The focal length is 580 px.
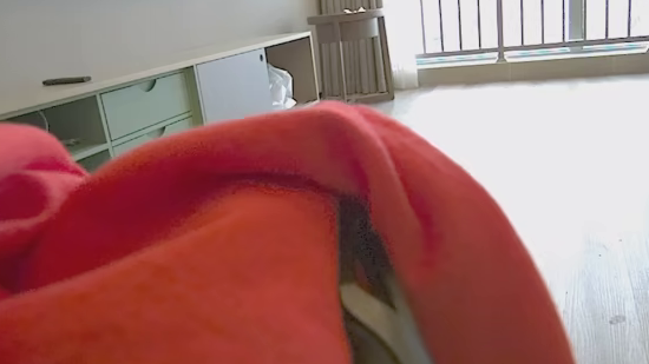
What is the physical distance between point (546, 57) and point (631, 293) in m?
2.529

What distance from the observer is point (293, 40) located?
2.477 metres

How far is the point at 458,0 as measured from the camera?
11.528ft

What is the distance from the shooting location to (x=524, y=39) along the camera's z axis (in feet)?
11.378

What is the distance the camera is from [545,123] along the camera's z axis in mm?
2394

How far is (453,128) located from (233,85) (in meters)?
1.000

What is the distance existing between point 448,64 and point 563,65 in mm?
657

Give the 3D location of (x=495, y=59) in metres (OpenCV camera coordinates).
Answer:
(1.044, -0.755, 3.527)

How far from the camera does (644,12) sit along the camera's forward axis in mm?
3170

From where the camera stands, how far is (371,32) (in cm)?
306.1

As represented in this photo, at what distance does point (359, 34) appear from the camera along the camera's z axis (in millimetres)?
3057

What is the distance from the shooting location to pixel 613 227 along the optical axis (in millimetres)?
1442

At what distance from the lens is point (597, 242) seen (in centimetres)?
138.2

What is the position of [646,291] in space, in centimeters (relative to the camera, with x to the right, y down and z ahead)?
(62.5, 21.2, 115.9)

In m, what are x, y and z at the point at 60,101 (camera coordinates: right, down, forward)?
(-0.638, -0.194, 1.384)
